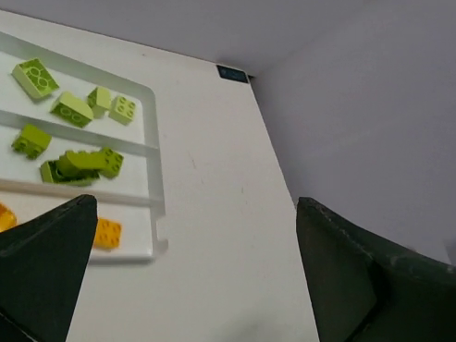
Is the lime green lego @ (x=30, y=74) narrower than a width of 4 cm? nope
Right or left: which way would the lime green lego @ (x=30, y=74) need to move to be horizontally centred in the frame? right
